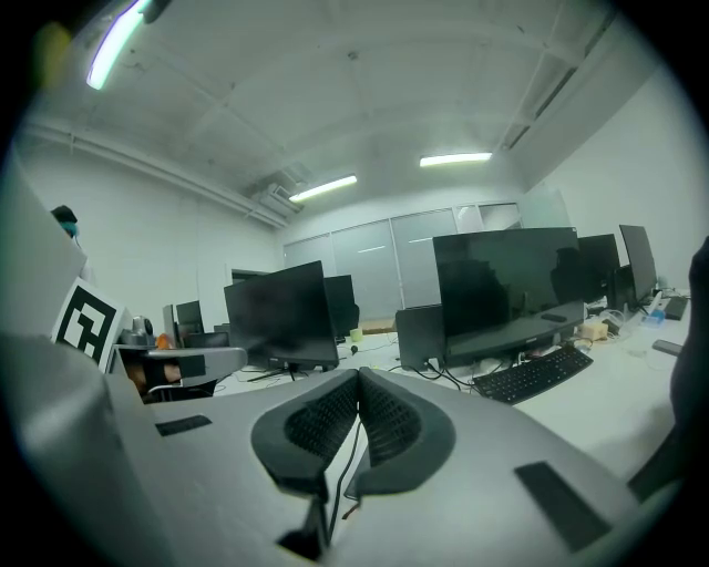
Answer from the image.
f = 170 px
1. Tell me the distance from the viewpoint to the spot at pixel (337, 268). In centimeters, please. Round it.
343 cm
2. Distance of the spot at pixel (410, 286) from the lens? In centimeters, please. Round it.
310 cm
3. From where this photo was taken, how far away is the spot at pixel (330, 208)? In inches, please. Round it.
137 in
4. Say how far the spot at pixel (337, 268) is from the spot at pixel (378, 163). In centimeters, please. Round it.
252 cm
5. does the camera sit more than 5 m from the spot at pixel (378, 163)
nope
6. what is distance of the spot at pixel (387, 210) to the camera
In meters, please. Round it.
3.22 m
